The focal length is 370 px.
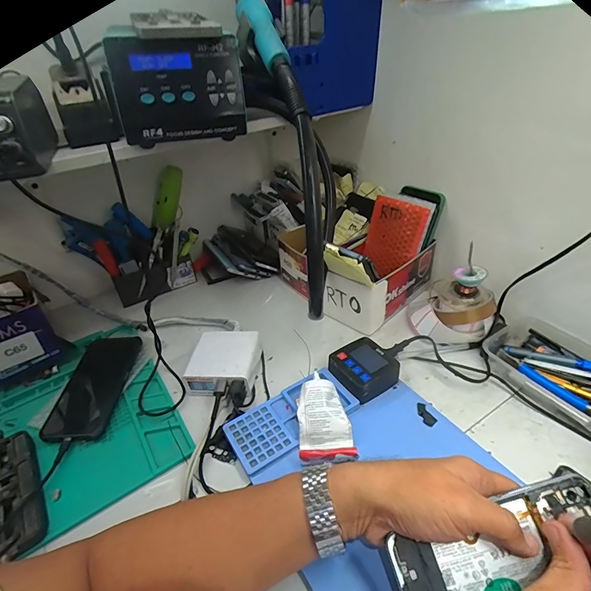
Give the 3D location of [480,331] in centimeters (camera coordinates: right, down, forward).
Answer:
(26.0, 5.0, 51.4)

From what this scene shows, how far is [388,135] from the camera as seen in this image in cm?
62.9

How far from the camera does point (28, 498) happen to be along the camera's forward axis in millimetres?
373

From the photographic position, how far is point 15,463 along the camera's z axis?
0.407 metres

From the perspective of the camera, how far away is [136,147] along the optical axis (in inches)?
17.53

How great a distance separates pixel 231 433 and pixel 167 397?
0.122m

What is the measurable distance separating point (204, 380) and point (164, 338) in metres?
0.159

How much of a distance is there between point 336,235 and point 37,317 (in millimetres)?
466

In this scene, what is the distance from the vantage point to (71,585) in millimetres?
266

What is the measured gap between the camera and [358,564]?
0.313m

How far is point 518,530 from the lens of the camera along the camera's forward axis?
0.832 ft

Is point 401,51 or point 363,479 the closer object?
point 363,479

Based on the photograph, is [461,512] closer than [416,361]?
Yes

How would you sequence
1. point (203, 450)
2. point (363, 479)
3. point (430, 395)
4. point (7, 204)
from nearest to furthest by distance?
point (363, 479)
point (203, 450)
point (430, 395)
point (7, 204)

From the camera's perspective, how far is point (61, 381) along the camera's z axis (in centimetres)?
51.7

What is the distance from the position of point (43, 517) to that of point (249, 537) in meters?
0.233

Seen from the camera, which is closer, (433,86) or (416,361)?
(416,361)

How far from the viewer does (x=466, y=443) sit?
40.0 centimetres

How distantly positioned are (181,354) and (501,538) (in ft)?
1.441

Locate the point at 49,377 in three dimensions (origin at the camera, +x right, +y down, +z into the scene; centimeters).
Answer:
(-35.4, 11.9, 52.6)

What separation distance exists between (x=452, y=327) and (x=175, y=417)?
393mm

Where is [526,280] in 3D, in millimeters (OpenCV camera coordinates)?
(323, -20, 511)

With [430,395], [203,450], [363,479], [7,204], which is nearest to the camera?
[363,479]
